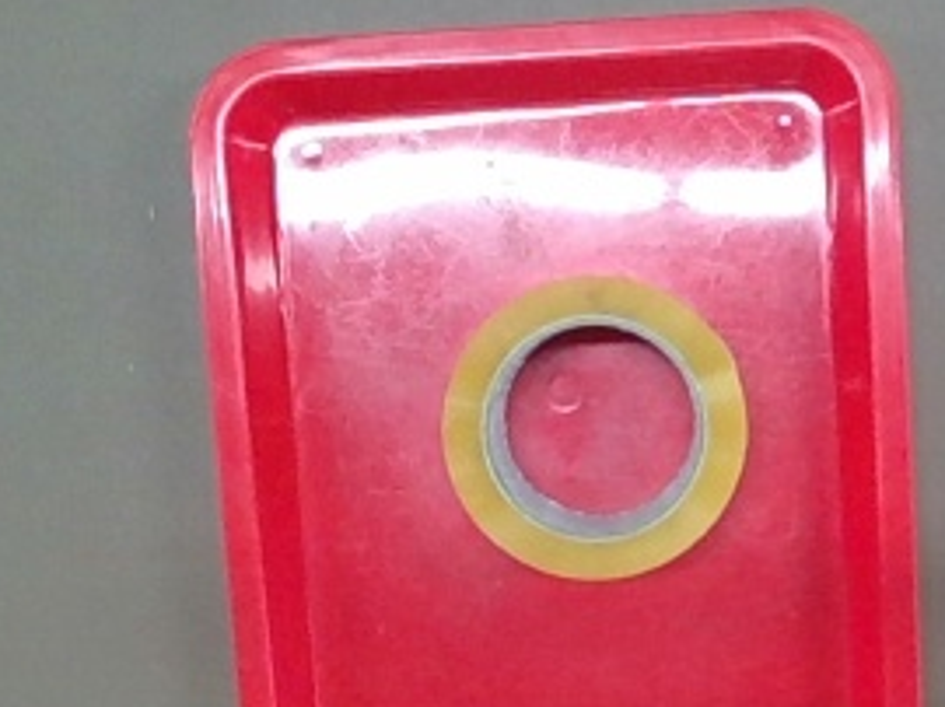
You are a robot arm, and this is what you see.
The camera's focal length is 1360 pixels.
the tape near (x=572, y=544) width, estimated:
11 centimetres
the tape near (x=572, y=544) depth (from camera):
50 centimetres
